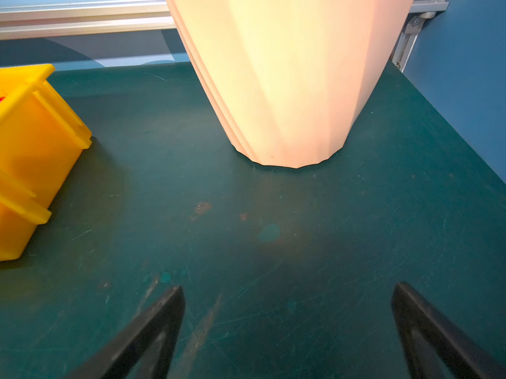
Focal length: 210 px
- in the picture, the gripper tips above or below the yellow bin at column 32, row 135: below
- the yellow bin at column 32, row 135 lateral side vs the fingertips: left
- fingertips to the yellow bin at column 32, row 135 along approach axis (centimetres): 12.6
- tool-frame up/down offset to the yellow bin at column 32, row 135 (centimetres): 3.8 up
